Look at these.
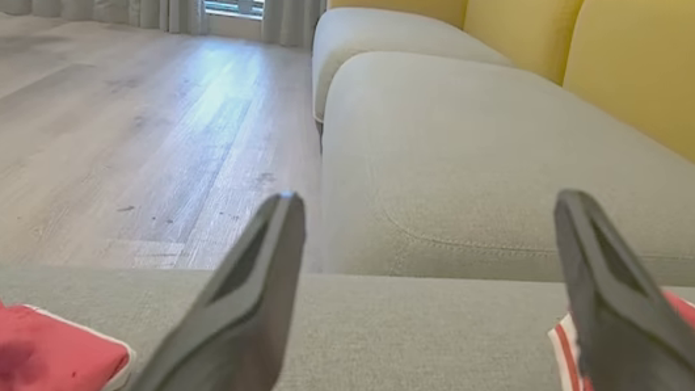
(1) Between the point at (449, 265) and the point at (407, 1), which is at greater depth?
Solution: the point at (407, 1)
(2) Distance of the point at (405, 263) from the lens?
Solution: 64 centimeters
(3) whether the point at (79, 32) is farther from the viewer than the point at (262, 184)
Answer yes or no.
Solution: yes
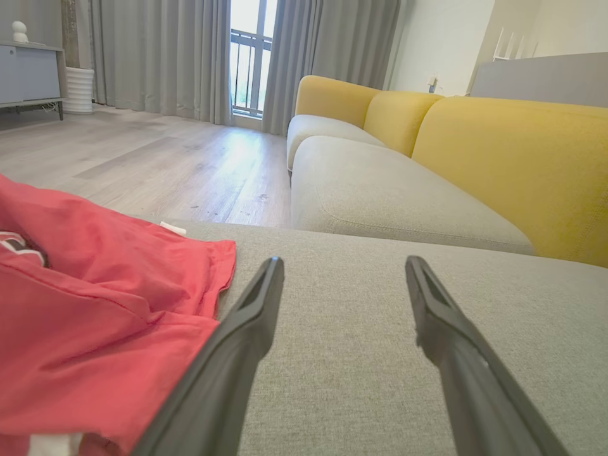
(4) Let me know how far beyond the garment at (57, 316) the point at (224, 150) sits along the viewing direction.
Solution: 229 centimeters
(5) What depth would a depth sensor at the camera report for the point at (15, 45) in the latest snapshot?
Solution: 195 centimeters
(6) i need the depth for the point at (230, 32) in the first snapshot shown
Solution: 371 centimeters
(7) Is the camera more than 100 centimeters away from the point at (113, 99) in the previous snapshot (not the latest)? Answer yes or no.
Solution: yes
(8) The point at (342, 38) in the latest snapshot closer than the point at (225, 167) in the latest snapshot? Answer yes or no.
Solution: no
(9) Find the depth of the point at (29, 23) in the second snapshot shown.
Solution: 246 centimeters
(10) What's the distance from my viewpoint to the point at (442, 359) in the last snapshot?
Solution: 7 centimeters
